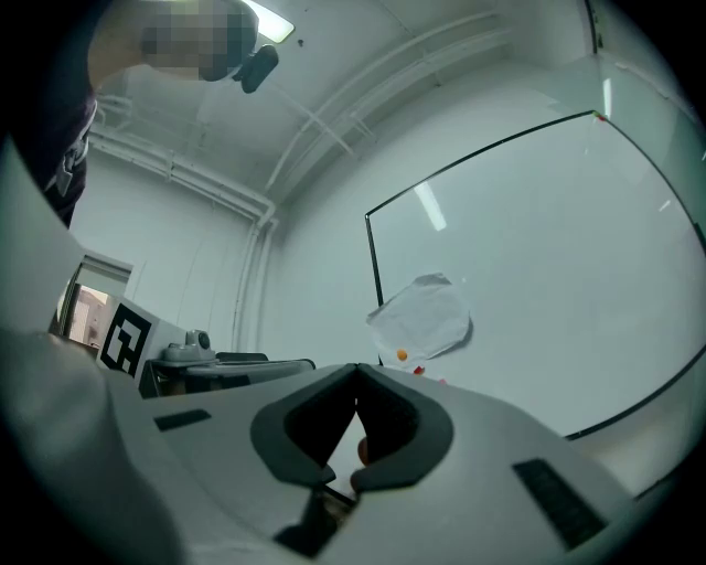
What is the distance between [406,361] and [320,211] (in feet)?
5.809

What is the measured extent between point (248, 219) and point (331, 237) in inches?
54.96

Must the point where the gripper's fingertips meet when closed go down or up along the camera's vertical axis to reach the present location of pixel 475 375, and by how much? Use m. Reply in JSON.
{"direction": "down", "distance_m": 0.169}

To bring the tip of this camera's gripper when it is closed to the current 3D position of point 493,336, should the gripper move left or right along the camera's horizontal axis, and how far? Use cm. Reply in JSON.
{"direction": "right", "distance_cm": 33.5}

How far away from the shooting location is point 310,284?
1471 millimetres

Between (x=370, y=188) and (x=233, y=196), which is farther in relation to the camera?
(x=233, y=196)

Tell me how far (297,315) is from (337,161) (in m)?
2.025

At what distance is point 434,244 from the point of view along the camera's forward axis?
0.483 metres

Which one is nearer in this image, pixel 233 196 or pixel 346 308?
pixel 346 308

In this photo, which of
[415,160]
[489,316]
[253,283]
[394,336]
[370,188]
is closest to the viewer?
[489,316]

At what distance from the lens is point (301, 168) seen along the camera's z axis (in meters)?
1.965

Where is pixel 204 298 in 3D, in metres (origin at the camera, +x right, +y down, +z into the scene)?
(-1.507, 0.150, 1.336)

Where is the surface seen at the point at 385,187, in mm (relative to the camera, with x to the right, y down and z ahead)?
(238, -756, 1191)

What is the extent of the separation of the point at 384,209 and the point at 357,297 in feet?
1.903

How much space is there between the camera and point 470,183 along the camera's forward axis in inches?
17.31

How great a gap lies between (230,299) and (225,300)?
1.90 inches

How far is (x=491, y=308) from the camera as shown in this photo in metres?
0.338

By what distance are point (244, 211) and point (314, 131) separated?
1.346 metres

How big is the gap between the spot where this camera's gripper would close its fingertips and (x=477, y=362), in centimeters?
39.8

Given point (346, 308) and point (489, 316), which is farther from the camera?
point (346, 308)

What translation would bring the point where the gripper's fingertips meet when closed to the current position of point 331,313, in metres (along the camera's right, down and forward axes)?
(-0.163, 0.166, 1.073)

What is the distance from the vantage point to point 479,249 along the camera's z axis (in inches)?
15.32

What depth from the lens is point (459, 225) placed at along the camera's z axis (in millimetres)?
441

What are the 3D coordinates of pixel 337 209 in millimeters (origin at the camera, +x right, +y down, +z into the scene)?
(-178, -731, 1551)

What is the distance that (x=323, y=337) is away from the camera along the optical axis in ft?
3.810

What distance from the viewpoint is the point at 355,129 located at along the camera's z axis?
1.633 metres

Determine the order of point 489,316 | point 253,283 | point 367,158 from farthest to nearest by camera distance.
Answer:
point 253,283, point 367,158, point 489,316
